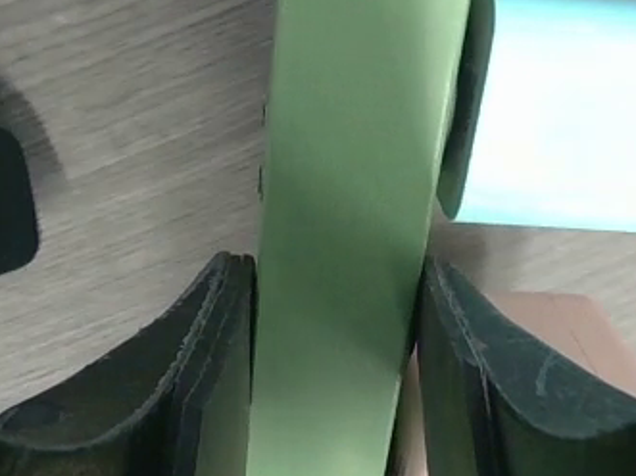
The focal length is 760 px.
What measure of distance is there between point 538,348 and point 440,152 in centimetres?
3.8

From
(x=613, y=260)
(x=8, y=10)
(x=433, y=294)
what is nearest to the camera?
(x=433, y=294)

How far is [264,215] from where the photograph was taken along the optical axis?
124 millimetres

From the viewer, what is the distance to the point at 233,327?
0.366ft

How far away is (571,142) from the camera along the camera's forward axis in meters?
0.120

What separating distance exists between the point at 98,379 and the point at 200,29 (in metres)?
0.116

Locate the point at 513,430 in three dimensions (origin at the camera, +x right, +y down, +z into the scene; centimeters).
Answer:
(1.7, 1.7, 6.6)

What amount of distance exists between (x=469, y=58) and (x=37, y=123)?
0.116 meters

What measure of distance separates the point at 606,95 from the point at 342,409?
2.85 inches

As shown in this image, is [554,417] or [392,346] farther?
[392,346]

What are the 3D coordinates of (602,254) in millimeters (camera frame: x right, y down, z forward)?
(88, 5, 231)

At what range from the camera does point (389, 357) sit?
137mm

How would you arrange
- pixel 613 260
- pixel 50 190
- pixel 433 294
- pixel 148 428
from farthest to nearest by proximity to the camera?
pixel 613 260, pixel 50 190, pixel 433 294, pixel 148 428

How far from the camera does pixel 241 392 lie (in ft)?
0.401

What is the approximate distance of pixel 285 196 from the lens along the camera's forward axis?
0.399 feet

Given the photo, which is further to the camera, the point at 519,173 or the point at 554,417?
the point at 519,173

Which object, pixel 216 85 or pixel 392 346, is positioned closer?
pixel 392 346

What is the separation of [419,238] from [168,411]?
0.061 metres

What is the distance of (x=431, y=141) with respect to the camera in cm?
11.8

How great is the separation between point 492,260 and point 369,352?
10.2 centimetres

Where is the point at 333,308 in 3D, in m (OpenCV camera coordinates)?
(0.003, 0.012, 0.131)

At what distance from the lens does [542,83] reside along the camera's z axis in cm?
11.5

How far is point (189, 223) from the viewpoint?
0.207m
